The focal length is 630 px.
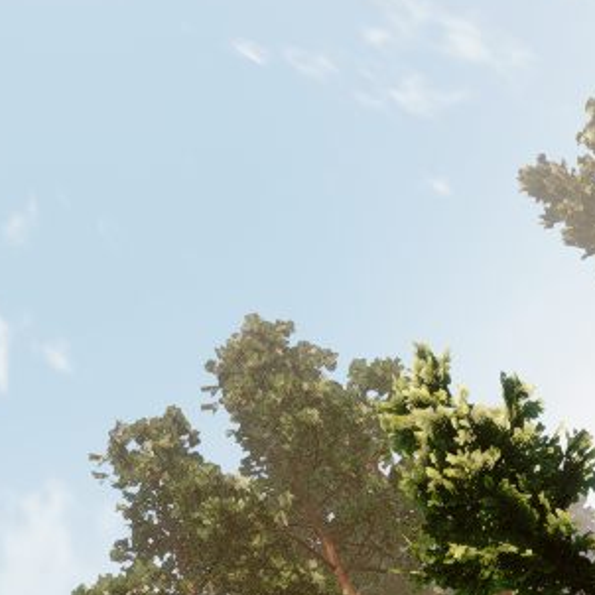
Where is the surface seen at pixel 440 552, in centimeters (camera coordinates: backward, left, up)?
(-1106, -267, -478)

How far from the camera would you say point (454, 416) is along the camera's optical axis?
11.8 m

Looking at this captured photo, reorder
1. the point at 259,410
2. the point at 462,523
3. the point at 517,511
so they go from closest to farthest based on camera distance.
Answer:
the point at 517,511 → the point at 462,523 → the point at 259,410

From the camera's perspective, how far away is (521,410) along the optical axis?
12.2 m

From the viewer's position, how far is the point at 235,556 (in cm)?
3431

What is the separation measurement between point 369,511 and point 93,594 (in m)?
15.7

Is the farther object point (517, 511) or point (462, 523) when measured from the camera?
point (462, 523)

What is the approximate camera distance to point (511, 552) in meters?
9.29

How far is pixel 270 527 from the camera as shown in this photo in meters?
35.3

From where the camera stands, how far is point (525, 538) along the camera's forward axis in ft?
32.1

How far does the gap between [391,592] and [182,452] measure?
68.2ft

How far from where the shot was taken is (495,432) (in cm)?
1077

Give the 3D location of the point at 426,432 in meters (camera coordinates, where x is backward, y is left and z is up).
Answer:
(-11.75, -2.54, -2.64)

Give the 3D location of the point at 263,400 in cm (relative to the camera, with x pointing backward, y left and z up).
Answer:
(-4382, 199, -728)

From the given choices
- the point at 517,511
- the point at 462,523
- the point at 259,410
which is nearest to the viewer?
the point at 517,511

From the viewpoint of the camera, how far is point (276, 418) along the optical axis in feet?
144

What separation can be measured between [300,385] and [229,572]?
46.2ft

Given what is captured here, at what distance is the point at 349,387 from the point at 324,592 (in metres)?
22.6

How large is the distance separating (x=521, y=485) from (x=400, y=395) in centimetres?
416

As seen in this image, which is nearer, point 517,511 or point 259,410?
point 517,511

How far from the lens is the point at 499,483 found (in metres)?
9.84

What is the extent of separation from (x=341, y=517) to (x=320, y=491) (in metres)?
2.29
